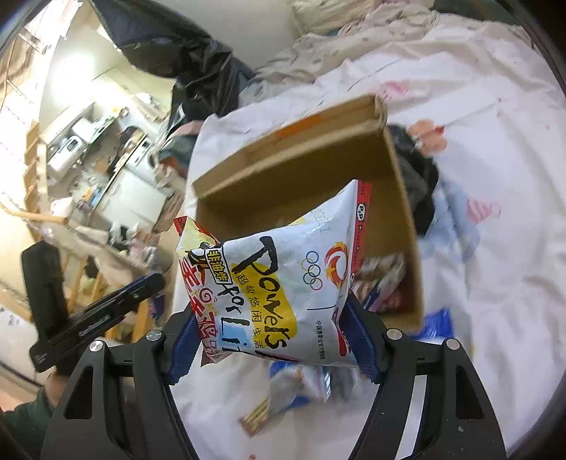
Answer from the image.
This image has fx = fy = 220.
Between pixel (327, 297) and pixel (293, 389), the one closer to the camera is pixel (327, 297).
Between pixel (281, 166) and pixel (410, 96), the one closer to the camera is pixel (281, 166).
Between pixel (235, 420) and pixel (152, 355), the one closer to the camera is pixel (152, 355).
Measured in 3D, the distance from pixel (235, 420) to pixel (281, 166) is 369 mm.
Along the camera's viewing axis, pixel (149, 125) is 2415 mm out.
